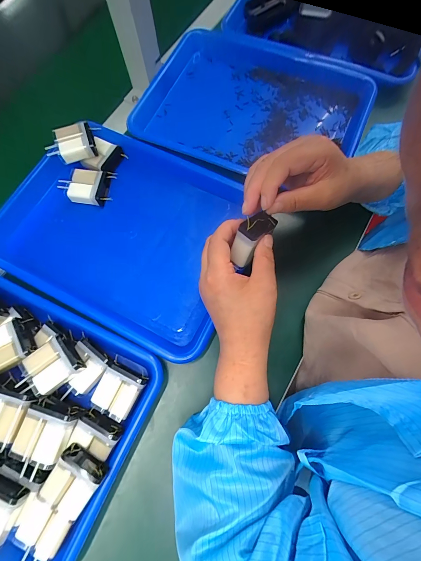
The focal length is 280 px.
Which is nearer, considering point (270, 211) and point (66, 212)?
point (270, 211)

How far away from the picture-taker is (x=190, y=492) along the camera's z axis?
269 millimetres

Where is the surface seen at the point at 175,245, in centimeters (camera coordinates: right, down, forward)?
(-5.0, -5.0, 40.8)

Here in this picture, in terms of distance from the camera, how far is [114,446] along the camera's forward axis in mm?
298

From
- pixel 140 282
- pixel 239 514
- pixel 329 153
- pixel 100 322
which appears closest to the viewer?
pixel 239 514

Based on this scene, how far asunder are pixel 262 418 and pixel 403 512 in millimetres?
125

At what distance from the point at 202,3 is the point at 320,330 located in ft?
1.972

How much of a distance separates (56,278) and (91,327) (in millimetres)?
86

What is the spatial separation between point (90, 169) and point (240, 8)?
40.1cm

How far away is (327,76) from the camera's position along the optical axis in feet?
1.494

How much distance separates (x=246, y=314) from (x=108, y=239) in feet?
0.799

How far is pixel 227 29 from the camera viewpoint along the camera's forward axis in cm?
48.8

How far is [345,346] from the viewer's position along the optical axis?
27.7cm

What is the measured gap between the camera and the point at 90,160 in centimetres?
41.0

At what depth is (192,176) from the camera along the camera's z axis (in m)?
0.405

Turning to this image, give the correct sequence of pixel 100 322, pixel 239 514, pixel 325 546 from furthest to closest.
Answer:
pixel 100 322, pixel 239 514, pixel 325 546

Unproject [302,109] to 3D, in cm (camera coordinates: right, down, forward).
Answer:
(14.9, -27.6, 45.7)

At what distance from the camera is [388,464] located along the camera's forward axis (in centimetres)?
17.1

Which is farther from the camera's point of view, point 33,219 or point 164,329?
point 33,219

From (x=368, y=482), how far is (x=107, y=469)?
0.799 ft

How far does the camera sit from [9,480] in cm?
28.8

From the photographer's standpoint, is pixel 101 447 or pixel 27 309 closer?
pixel 101 447

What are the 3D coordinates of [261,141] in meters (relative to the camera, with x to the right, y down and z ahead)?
(0.079, -0.215, 0.438)
